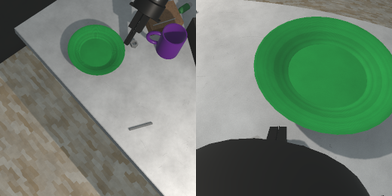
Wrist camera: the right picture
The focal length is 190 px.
What's the camera's distance to the plate (cm)? No need to be exact. Tell me briefly.
Looks like 20 cm.
The plate — how much sideways and how much up or down to line up (cm)? No need to be exact. Answer in a sentence.
It needs 5 cm right and 5 cm up.
